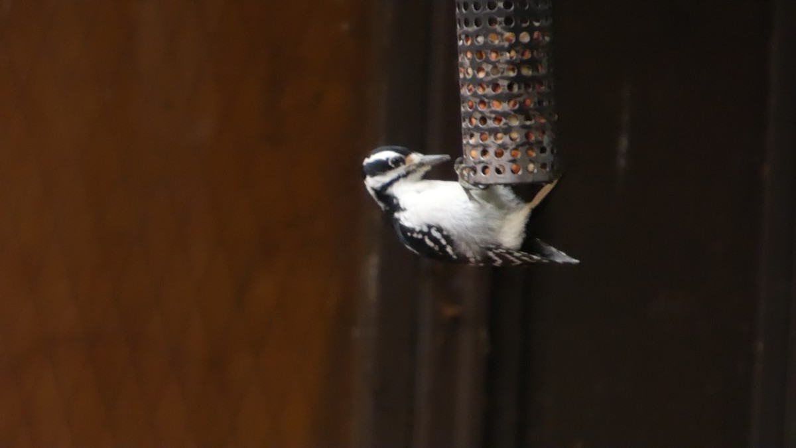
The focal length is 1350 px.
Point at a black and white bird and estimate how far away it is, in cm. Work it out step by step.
Pixel: (454, 213)
Edges: (362, 171), (577, 262)
Size in the image = sqrt((577 - 362)^2 + (262 - 171)^2) = 233 px
Actual size ≈ 16.0 cm
Distance from the camera = focal length * actual size / size in the image = 1350 * 16.0 / 233 = 92.7 cm
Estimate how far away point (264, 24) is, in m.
1.174
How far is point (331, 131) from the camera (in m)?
1.205
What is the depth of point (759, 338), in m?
1.202
